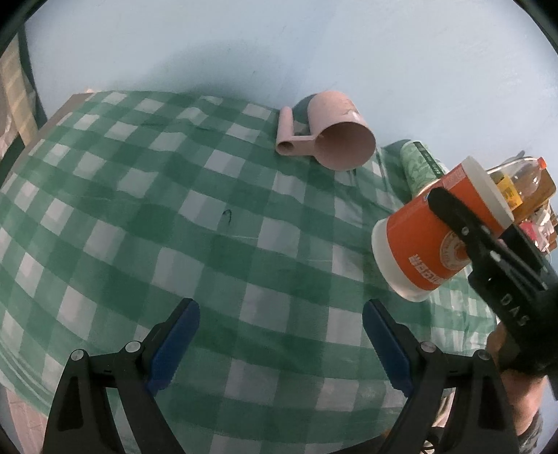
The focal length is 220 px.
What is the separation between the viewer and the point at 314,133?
0.230 meters

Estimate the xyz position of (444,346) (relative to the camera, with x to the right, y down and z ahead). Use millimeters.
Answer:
(207, 145, 189)

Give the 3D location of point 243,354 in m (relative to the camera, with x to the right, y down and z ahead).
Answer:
(-0.025, 0.087, 0.134)

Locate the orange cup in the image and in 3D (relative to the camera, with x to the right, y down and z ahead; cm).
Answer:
[438, 233], at (10.7, 0.3, 12.3)

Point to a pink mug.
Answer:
(332, 139)

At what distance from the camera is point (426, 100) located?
0.844 feet

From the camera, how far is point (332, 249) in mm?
203

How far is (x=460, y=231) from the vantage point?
0.099 meters

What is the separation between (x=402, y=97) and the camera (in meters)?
0.264

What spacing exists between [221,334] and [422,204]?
0.169 metres

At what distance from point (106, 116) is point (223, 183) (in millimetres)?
198

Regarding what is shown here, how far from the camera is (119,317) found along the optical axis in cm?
11.6

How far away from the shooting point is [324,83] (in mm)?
262

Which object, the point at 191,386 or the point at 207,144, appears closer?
the point at 191,386

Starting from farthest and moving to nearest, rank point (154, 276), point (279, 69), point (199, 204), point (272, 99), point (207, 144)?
point (272, 99)
point (279, 69)
point (207, 144)
point (199, 204)
point (154, 276)

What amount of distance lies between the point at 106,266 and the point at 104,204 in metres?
0.057

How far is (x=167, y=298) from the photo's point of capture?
13.5 cm

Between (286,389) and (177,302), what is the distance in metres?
0.099

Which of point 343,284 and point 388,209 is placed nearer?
point 343,284
